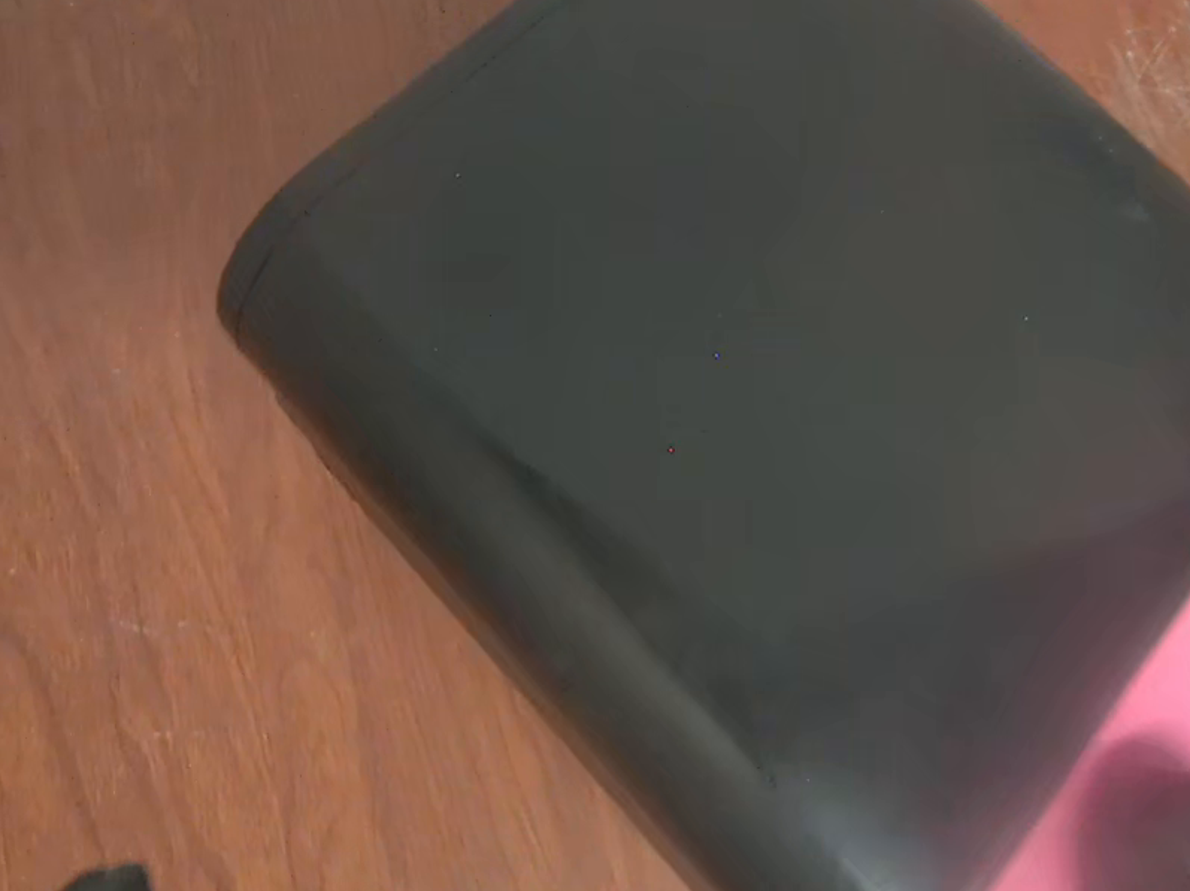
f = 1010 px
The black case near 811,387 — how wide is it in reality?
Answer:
Around 191 mm across.
